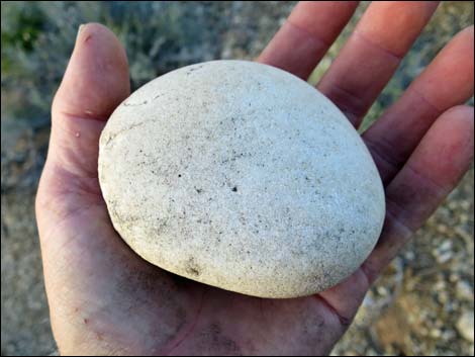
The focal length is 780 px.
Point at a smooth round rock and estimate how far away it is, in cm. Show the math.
Location: (241, 180)
Edges: (103, 131), (380, 229)
Apparent size = sqrt((380 - 103)**2 + (229 - 131)**2) = 294 px
True size ~ 10.2 cm
Depth = focal length * true size / apparent size = 780 * 10.2 / 294 = 27.1 cm
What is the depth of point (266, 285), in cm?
27.0
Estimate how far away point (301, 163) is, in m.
0.27
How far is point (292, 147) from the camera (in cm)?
27.4
